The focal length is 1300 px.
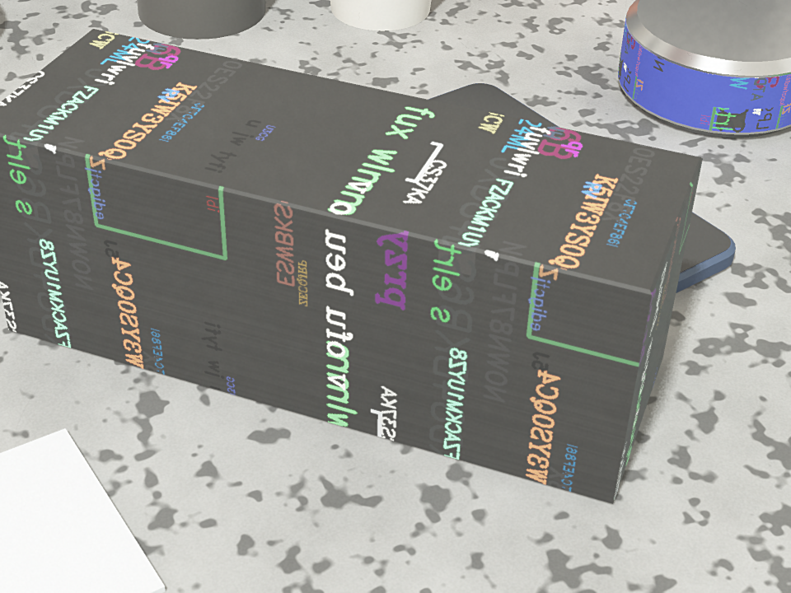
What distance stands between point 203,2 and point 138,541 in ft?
0.98

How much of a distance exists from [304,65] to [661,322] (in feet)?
0.84

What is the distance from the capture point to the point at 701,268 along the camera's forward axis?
0.46 metres

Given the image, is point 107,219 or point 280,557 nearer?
point 280,557

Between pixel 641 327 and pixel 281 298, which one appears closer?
pixel 641 327

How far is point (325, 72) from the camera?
573 mm

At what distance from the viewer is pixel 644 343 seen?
0.34 m

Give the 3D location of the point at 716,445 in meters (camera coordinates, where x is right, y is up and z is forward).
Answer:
(0.097, -0.045, 0.396)

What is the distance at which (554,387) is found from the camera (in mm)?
357

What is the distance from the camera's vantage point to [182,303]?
392 mm

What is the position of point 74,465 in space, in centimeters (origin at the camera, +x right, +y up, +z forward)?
(-9.3, -4.9, 38.0)

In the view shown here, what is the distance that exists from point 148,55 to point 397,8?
0.21 meters

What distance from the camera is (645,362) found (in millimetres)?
362

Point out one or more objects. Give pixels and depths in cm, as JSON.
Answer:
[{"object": "box", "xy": [346, 252], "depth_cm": 35.6}]

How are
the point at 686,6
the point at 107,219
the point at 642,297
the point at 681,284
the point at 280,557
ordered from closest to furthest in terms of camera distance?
the point at 642,297, the point at 280,557, the point at 107,219, the point at 681,284, the point at 686,6

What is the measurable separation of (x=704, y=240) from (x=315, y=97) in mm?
156

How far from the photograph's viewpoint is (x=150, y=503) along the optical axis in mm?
372

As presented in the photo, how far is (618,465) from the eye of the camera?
366 millimetres
